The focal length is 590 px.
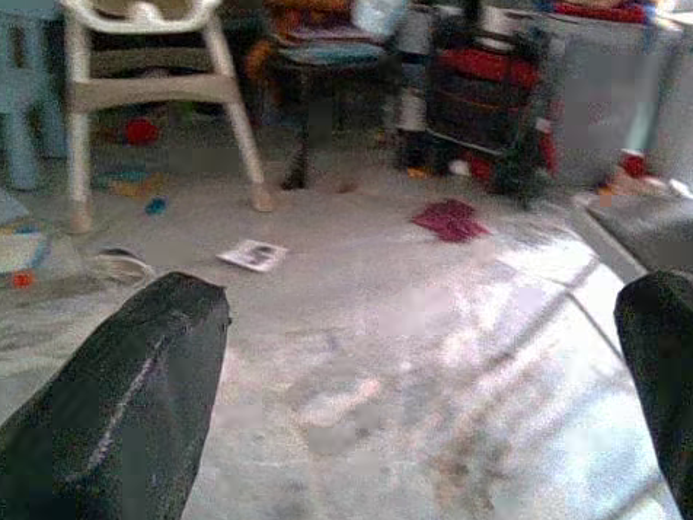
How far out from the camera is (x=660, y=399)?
85 millimetres

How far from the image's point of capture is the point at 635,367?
0.095m

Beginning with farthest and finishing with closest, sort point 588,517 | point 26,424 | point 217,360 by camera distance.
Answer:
point 588,517, point 217,360, point 26,424

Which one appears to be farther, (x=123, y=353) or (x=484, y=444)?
(x=484, y=444)

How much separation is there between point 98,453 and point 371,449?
39.89 inches

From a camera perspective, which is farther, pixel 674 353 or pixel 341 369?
pixel 341 369

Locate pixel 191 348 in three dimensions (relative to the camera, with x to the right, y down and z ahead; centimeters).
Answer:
(-2.1, 1.2, 8.2)

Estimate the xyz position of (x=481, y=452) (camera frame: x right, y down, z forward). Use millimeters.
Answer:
(238, 340, 1024)

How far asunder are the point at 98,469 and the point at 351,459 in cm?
99.8

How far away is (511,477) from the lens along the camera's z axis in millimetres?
983

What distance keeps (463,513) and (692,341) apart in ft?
3.108

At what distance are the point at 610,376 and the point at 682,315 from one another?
1230 mm

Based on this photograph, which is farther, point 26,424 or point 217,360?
point 217,360

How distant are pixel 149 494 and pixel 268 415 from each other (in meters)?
1.043

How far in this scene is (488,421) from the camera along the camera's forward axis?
1.080 meters

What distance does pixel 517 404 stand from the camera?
1114 mm

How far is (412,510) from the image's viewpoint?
3.044ft

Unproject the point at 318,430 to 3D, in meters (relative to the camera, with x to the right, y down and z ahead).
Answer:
(-0.049, 0.305, 1.055)

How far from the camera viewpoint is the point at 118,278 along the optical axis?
1391 mm

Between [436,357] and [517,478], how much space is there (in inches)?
12.07

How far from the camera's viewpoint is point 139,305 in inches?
3.29

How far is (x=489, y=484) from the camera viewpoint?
96.9 centimetres

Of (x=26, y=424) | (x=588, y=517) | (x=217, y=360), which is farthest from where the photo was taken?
(x=588, y=517)
